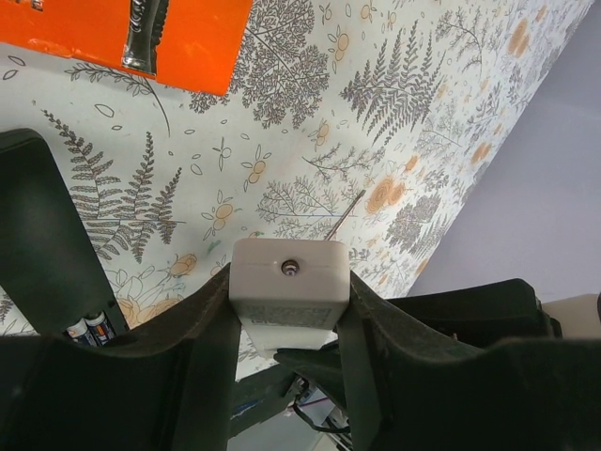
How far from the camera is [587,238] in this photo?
62.4cm

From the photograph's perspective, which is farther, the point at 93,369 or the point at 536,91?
the point at 536,91

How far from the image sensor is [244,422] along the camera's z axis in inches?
18.63

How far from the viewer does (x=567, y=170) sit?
2.108 feet

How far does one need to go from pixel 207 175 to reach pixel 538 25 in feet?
1.654

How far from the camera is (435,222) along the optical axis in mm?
614

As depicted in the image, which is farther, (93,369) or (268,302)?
(268,302)

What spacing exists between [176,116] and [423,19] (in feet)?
0.712

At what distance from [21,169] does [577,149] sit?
78.8 cm

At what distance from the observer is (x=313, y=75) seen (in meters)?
0.230

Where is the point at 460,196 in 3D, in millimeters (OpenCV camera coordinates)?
(295, -57, 647)

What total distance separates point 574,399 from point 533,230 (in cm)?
76.4

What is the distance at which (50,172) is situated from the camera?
0.140 metres

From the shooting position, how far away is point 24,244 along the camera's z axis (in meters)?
0.146

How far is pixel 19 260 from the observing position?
148 mm

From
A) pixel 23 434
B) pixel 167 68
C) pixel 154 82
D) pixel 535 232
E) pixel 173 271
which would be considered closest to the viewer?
pixel 23 434

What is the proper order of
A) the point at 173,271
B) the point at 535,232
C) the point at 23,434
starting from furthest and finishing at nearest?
the point at 535,232 → the point at 173,271 → the point at 23,434

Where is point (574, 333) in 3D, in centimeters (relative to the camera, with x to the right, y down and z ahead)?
(14.4, 5.3, 18.6)

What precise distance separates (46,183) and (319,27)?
0.544 ft

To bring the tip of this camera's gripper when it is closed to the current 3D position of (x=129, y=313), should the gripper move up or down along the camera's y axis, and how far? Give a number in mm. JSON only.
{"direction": "down", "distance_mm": 34}

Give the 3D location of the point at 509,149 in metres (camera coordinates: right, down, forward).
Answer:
(0.411, -0.150, 0.693)

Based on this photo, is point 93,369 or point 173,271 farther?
point 173,271

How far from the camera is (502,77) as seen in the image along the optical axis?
0.476 m

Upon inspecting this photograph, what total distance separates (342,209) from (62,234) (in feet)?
0.811

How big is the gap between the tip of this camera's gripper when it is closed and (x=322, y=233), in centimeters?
20.5

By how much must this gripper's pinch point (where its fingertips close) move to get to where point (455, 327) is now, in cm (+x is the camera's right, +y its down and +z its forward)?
(8.4, 3.2, 3.7)

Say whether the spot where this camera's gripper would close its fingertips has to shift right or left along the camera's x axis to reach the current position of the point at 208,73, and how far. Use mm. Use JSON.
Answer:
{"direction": "left", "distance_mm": 34}
